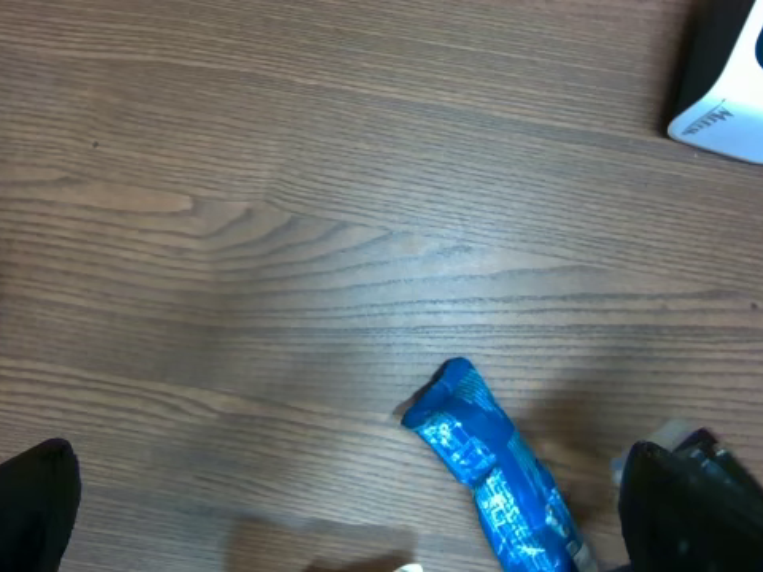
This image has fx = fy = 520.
Input: What is the separation between the fingertips and the blue packet at 460,420? Roughly is fine. Spell it out.
Output: Twenty-three centimetres
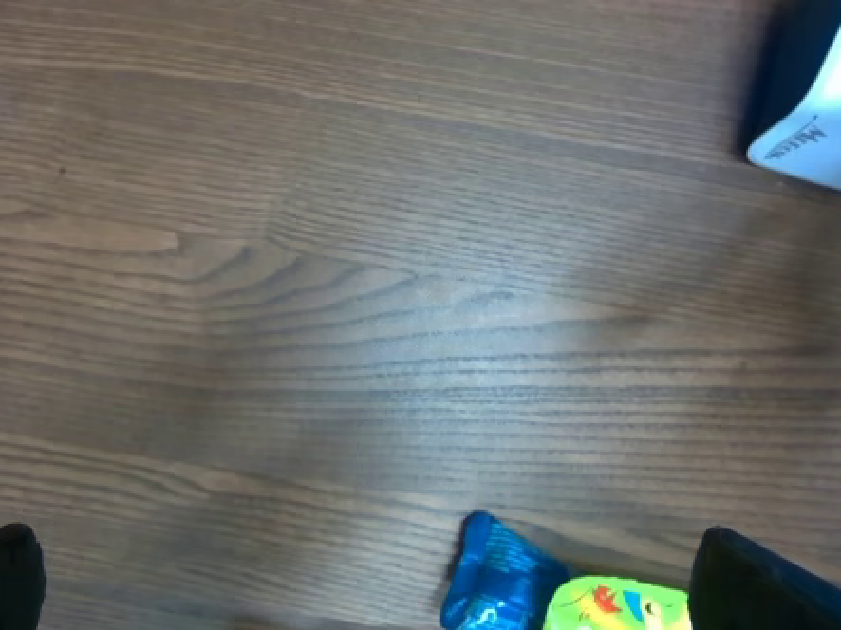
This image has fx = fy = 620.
Input: What is the separation between the fingertips and the blue packet at 511,577? Roughly is fine. Spell it out.
Output: Twenty-five centimetres
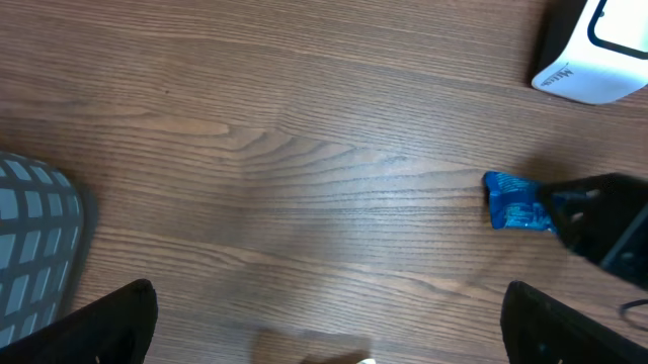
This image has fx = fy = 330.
Input: What is the separation between the fingertips and the blue packet at 518,212? Roughly is fine. Spell it out.
Output: Thirty centimetres
